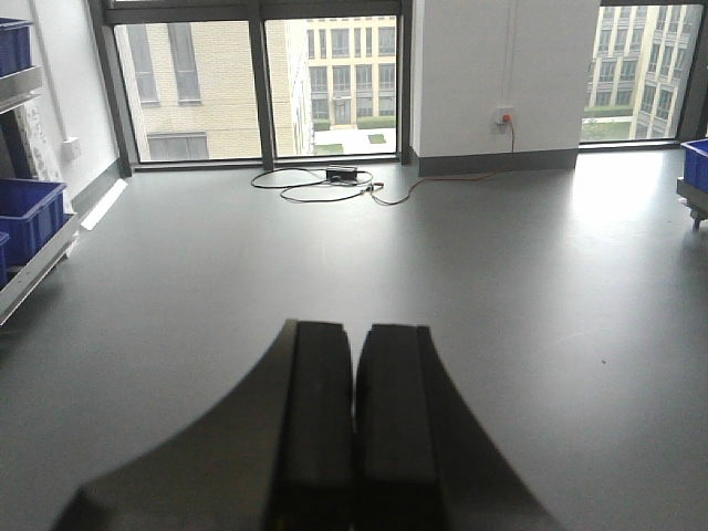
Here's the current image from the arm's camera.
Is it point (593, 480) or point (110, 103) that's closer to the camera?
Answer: point (593, 480)
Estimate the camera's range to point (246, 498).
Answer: 0.07 meters
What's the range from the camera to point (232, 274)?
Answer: 2.09 meters
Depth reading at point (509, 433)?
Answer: 1.34 meters
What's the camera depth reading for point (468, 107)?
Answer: 2.77 meters
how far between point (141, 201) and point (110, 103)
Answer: 0.58 meters
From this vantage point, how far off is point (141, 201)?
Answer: 2.78 meters
